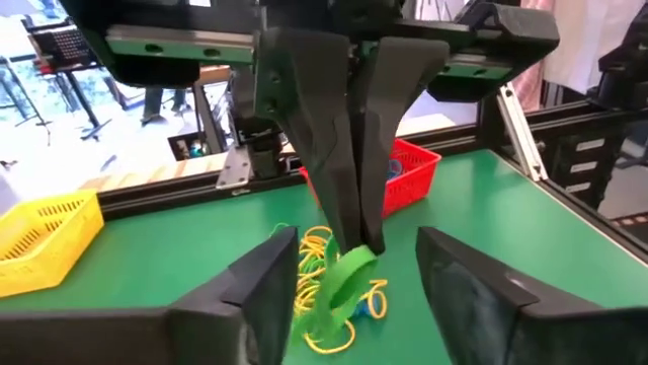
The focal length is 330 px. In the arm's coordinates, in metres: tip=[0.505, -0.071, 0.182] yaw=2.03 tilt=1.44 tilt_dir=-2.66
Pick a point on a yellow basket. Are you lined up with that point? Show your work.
Yellow basket: at (51, 247)
Spot straight below the gripper: (358, 254)
Offset right in the picture ≈ -0.352 m
Offset up in the picture ≈ 0.209 m
Picture right, in the arm's axes = (cos(yaw), sin(yaw)) = (cos(2.03), sin(2.03)) = (-0.443, 0.896)
Picture up, in the arm's axes = (-sin(yaw), cos(yaw)) = (-0.896, -0.443)
Move = offset right × picture right + offset up × picture up = -0.352 × (-0.443, 0.896) + 0.209 × (-0.896, -0.443) = (-0.031, -0.408) m
Goal = tip + move = (0.505, -0.071) + (-0.031, -0.408) = (0.474, -0.479) m
Distance to move = √((-0.031)² + (-0.408)²) = 0.409 m
Lined up (within 0.02 m)? 0.409 ≥ 0.02, so no
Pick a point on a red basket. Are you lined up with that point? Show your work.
Red basket: at (408, 187)
Spot straight below the gripper: (358, 254)
Offset right in the picture ≈ 0.070 m
Offset up in the picture ≈ 0.268 m
Picture right, in the arm's axes = (cos(yaw), sin(yaw)) = (cos(2.03), sin(2.03)) = (-0.443, 0.896)
Picture up, in the arm's axes = (-sin(yaw), cos(yaw)) = (-0.896, -0.443)
Move = offset right × picture right + offset up × picture up = 0.070 × (-0.443, 0.896) + 0.268 × (-0.896, -0.443) = (-0.271, -0.056) m
Goal = tip + move = (0.505, -0.071) + (-0.271, -0.056) = (0.234, -0.127) m
Distance to move = √((-0.271)² + (-0.056)²) = 0.277 m
Lined up (within 0.02 m)? 0.277 ≥ 0.02, so no
